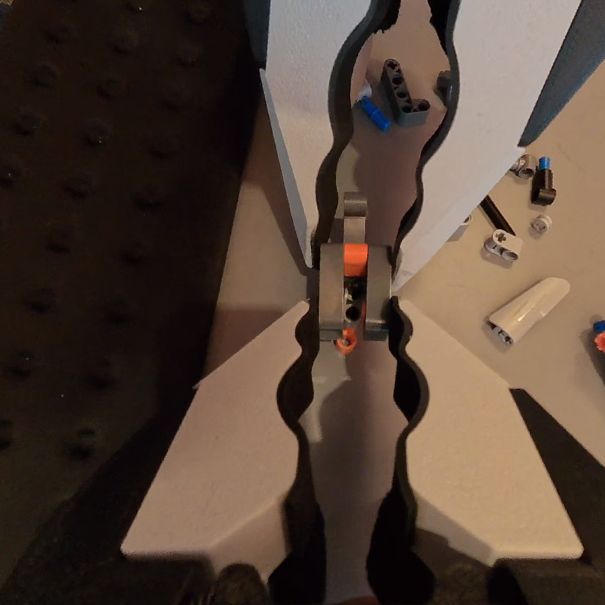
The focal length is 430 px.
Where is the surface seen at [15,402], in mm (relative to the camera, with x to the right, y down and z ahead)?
(-86, 32, 142)

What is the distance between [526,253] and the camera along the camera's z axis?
18.8cm

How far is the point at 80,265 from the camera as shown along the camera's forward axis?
0.520ft

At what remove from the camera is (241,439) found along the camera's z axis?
80 mm

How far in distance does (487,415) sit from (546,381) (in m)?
0.11

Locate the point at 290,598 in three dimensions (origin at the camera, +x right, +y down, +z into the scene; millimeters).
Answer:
(-3, 101, 139)

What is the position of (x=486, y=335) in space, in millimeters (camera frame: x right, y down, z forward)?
(79, 15, 174)

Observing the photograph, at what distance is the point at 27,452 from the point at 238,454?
0.09 meters

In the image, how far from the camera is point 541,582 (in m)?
0.05

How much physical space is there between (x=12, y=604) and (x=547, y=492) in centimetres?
7.8

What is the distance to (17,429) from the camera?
0.456 feet

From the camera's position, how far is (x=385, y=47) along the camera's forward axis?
22.7 centimetres

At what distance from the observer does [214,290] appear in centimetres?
17.2

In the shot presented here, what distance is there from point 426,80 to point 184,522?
0.23m

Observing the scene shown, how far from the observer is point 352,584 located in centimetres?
14.0

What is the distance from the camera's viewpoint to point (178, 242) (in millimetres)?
165
